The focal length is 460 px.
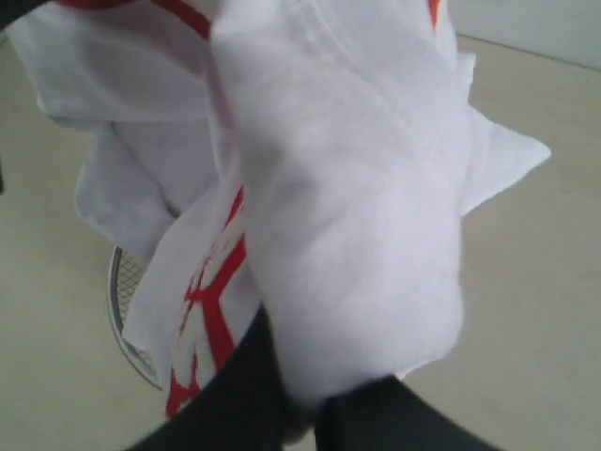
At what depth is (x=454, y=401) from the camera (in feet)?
1.021

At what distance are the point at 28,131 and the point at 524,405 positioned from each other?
0.544 metres

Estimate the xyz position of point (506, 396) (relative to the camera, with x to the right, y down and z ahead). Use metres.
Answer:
(0.137, 0.126, 0.307)

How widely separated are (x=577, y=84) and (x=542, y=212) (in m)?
0.126

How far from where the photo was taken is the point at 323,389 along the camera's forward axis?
0.075m

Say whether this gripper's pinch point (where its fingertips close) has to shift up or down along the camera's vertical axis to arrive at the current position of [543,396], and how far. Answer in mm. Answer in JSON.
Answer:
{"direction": "down", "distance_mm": 90}

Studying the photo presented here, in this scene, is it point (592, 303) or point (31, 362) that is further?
point (31, 362)

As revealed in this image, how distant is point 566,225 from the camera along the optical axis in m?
0.346

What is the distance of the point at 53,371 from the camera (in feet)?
1.269

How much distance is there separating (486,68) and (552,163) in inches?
4.36

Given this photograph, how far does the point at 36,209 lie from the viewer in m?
0.470

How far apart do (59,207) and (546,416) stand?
0.449 metres

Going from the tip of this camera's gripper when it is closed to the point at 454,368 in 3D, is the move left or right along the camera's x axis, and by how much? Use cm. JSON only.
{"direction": "right", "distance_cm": 10.5}

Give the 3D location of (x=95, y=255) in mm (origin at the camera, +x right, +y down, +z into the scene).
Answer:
(-187, 45, 429)

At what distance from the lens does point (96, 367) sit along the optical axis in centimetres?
37.9

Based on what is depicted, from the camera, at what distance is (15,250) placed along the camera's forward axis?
0.453 m

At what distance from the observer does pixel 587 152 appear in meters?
0.367

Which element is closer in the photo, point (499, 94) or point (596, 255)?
point (596, 255)

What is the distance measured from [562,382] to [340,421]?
30.1 cm

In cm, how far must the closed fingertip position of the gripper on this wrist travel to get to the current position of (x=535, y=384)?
25.6

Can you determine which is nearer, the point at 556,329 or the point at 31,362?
the point at 556,329

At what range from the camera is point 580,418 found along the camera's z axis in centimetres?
29.3

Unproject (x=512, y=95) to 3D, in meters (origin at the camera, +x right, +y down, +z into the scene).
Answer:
(0.185, -0.096, 0.405)

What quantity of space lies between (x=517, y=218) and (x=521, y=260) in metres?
0.034

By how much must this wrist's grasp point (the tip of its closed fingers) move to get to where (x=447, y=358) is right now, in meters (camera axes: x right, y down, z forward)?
(0.102, 0.073, 0.205)
